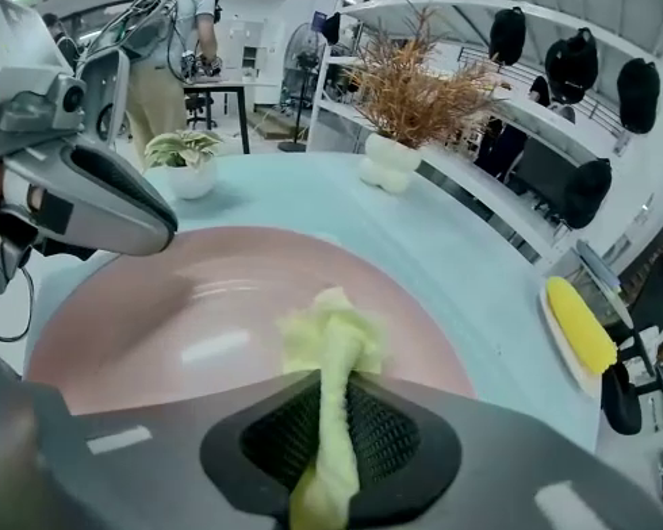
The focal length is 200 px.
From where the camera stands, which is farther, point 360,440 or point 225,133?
point 225,133

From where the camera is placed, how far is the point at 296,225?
213 mm

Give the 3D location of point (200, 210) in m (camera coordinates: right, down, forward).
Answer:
(-0.144, -0.060, 0.199)

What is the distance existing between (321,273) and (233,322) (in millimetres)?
71

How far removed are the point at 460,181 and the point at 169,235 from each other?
1.017 metres

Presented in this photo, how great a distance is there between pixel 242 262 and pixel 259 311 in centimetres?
3.8

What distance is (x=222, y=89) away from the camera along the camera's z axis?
3.047ft

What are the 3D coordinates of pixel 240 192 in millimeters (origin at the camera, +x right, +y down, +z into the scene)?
(-114, -90, 234)

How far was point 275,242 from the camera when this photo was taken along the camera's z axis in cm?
14.6

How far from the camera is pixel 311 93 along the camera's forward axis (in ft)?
10.090

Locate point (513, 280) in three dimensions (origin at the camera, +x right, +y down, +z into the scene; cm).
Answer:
(26.6, 2.3, 23.7)

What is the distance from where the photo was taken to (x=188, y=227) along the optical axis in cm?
17.9

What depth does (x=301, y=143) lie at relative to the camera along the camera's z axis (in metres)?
2.361

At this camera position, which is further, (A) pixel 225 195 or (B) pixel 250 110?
(B) pixel 250 110

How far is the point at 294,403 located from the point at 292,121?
356.7cm

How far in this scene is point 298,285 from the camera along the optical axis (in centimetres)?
15.0

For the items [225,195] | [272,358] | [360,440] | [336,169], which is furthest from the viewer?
[336,169]

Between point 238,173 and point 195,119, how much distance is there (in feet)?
11.917

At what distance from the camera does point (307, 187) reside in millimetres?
275

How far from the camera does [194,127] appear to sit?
2.325 metres

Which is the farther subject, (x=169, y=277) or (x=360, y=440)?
(x=169, y=277)

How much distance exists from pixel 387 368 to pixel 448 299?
108 millimetres

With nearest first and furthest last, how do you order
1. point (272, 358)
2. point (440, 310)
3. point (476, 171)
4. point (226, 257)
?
point (272, 358) → point (226, 257) → point (440, 310) → point (476, 171)
